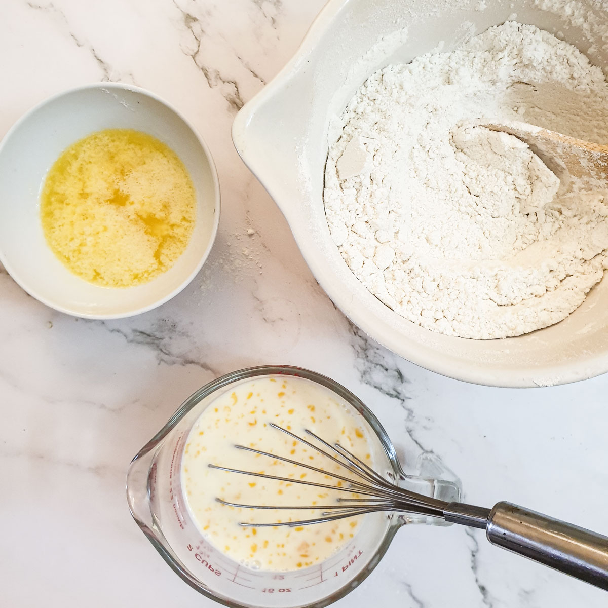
Compute the depth of the whisk wire at <358, 486> in camera coordinates. In metres, please. Answer in a sentence. It's 0.395 meters away.
